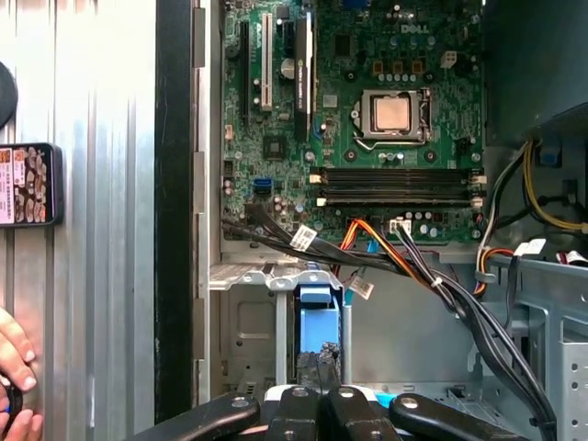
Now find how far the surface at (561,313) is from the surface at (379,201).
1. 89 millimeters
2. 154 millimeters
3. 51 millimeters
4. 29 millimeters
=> 2
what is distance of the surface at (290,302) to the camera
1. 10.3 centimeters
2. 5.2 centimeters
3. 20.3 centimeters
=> 3
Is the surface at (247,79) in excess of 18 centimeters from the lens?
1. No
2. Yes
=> 2
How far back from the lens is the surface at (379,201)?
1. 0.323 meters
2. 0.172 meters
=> 1
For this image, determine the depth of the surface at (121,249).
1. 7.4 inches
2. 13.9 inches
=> 2
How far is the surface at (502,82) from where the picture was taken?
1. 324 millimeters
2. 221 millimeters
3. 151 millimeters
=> 1
